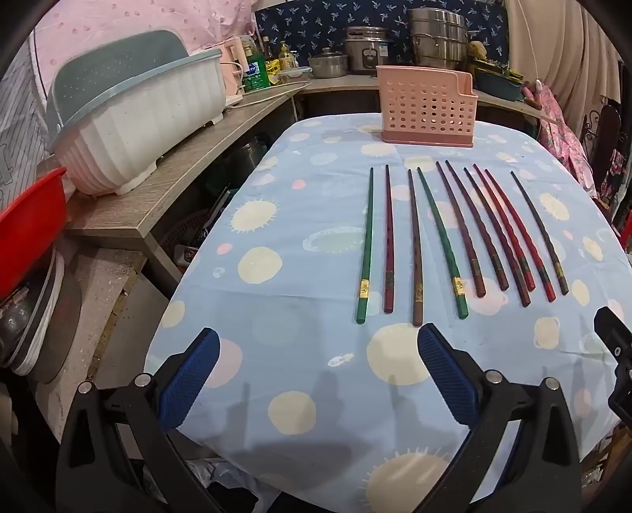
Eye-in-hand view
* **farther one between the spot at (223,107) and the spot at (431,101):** spot at (223,107)
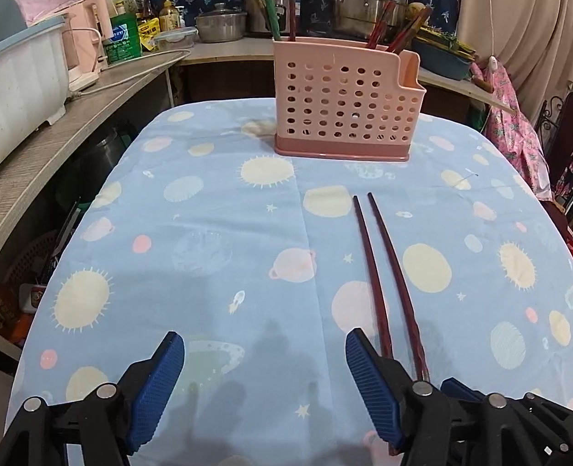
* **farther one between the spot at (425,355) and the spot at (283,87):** spot at (283,87)
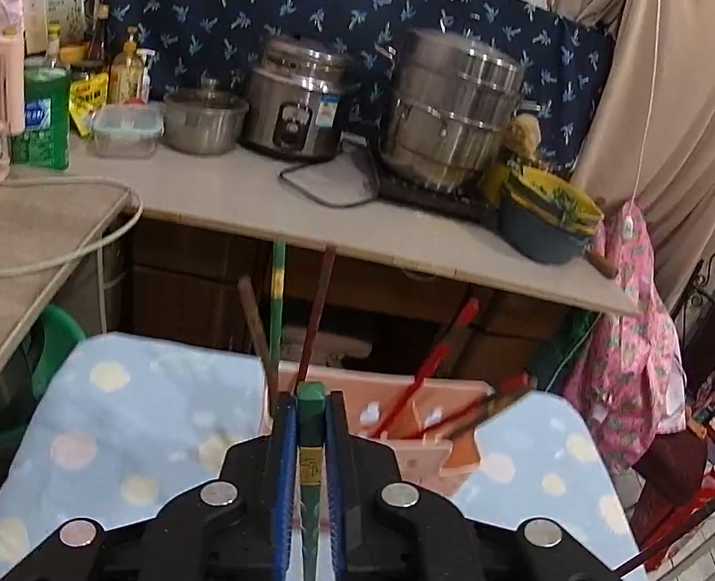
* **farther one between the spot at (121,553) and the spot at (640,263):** spot at (640,263)
